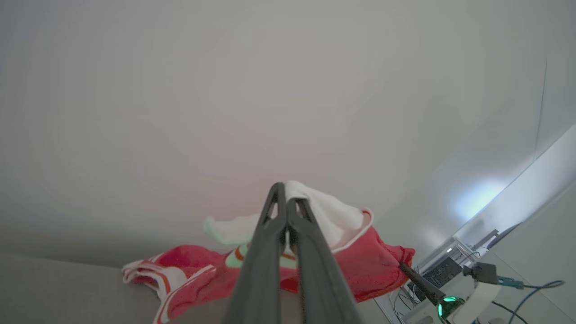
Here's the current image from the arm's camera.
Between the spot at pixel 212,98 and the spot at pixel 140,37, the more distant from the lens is the spot at pixel 212,98.
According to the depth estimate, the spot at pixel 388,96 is 16 inches from the camera.
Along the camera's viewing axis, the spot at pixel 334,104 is 15 inches out.
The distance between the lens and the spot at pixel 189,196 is 14 inches.
